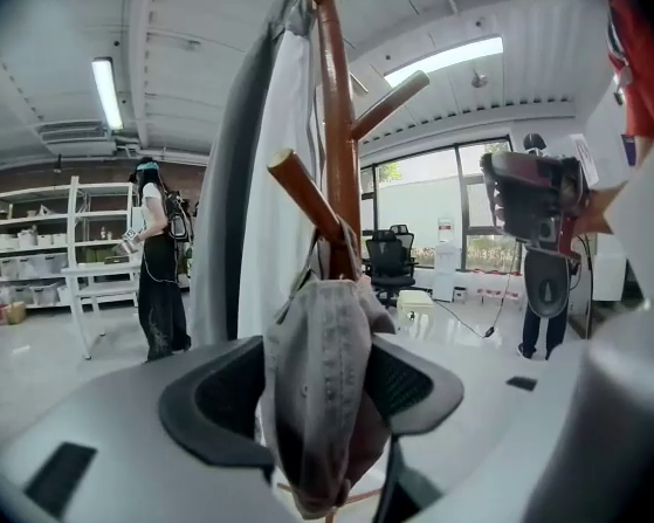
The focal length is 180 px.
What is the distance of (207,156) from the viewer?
2723 mm

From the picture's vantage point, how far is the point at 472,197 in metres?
2.558

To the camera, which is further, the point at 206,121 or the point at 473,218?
the point at 473,218

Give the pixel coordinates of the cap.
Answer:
[322,389]

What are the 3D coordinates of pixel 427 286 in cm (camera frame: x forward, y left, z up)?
(303.1, -185.0, -46.1)

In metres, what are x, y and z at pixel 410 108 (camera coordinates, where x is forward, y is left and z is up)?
(2.122, -1.363, 2.413)

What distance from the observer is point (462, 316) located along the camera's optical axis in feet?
6.626

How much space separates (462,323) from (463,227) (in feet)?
5.854

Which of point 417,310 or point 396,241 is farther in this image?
point 396,241

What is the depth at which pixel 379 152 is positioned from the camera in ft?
10.809

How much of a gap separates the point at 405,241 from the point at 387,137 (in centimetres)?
213.8

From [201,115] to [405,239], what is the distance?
153.91 inches

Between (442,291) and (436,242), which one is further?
(436,242)

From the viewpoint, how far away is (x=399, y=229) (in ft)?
10.436

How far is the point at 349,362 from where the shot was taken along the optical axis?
0.279 feet

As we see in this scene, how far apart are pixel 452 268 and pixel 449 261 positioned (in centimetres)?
11.8

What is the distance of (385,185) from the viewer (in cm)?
373.6

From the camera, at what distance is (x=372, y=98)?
197.1 cm
